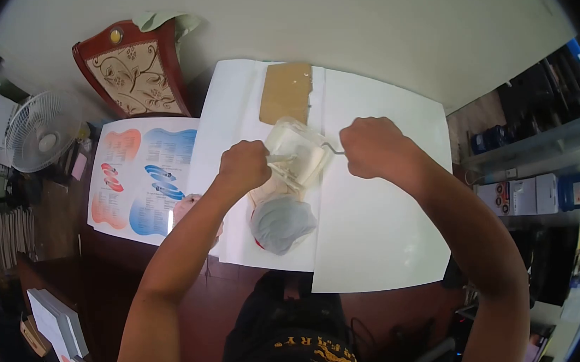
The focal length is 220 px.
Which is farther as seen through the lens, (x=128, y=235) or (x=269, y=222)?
(x=128, y=235)

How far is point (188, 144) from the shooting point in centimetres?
78.0

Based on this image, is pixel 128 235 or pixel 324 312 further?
pixel 128 235

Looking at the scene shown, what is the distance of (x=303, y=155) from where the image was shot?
58.7 cm

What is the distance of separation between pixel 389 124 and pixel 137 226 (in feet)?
2.933

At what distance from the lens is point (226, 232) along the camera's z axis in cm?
54.6

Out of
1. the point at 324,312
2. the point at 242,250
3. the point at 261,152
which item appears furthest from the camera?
the point at 242,250

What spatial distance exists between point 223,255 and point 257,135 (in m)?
0.344

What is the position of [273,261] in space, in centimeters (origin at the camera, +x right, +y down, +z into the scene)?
(-4.3, 21.1, 53.8)

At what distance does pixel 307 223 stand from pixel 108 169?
896 millimetres

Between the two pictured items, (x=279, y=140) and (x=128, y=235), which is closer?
(x=279, y=140)

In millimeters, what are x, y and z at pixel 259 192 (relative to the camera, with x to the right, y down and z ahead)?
(-80, 30, 564)

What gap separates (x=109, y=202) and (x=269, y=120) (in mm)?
771

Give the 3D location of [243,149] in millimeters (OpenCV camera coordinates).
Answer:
(-79, -55, 362)

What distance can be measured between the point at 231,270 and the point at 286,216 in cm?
82.4

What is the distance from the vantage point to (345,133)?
294mm

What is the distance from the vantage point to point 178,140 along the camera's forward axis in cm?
77.2

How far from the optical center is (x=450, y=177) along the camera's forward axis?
19.5 cm

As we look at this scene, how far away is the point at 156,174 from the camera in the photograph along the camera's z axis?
0.733 m

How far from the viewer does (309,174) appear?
0.555 metres

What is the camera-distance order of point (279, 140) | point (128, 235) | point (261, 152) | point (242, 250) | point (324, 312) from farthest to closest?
point (128, 235)
point (279, 140)
point (242, 250)
point (324, 312)
point (261, 152)

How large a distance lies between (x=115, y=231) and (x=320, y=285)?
845 mm

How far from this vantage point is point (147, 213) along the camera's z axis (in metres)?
0.709
